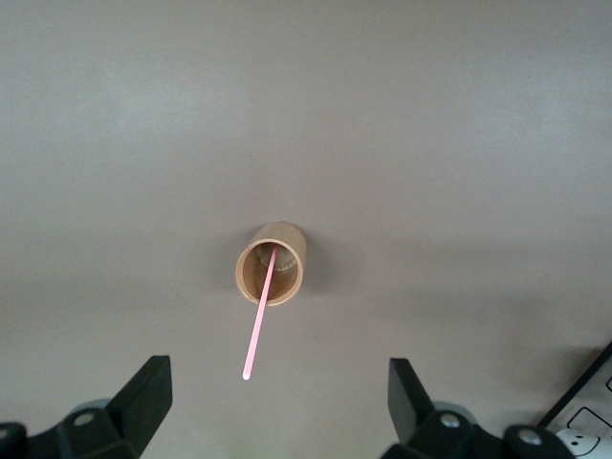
Input: Measuring in pixels up from the bottom edge of the photo, is the tan cup at (283, 234) at a greater height than the pink stick at (247, 370)?
Output: yes
Input: If a tag for the gripper must sit beside it facing the pink stick at (247, 370), should it go on the gripper's left or right side?
Output: left
